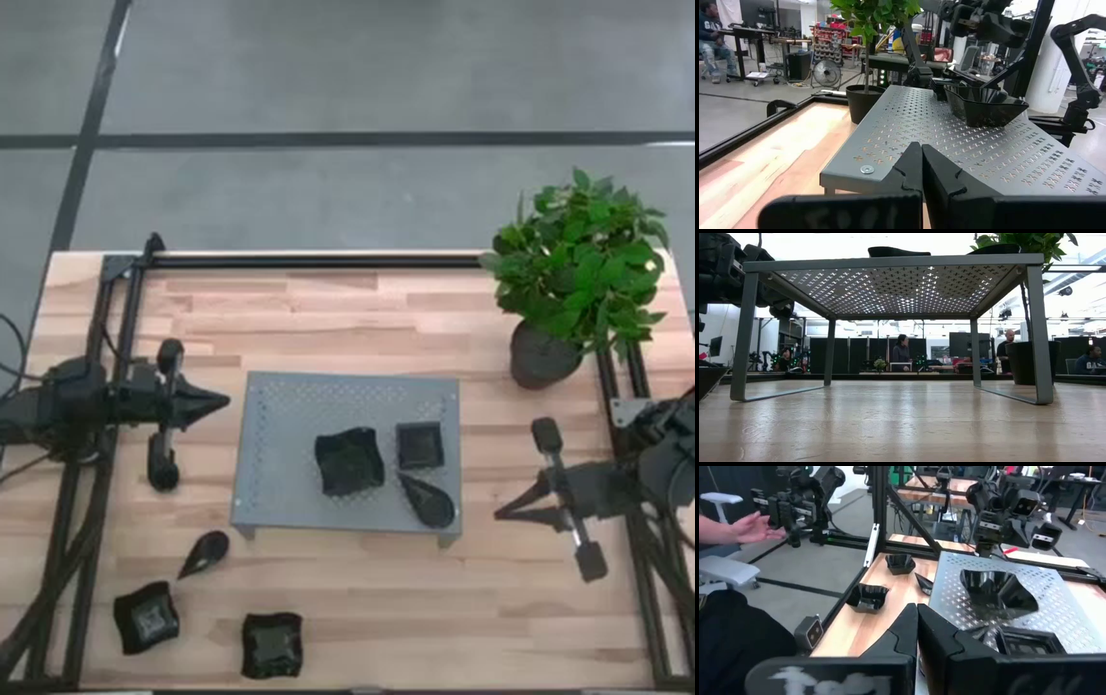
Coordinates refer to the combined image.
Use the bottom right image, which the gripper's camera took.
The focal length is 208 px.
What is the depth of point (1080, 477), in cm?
342.9
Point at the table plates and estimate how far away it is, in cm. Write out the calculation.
Position in the image: (869, 596)
Endpoints: (851, 591), (883, 602)
Span in the image = sqrt((883 - 851)**2 + (602 - 591)**2) = 34 px
Actual span ~ 8.8 cm
Depth = focal length * actual span / span in the image = 208 * 8.8 / 34 = 53.8 cm
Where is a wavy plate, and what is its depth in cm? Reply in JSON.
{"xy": [998, 590], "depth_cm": 31.6}
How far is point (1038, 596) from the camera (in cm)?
33.3
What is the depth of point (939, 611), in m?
0.291
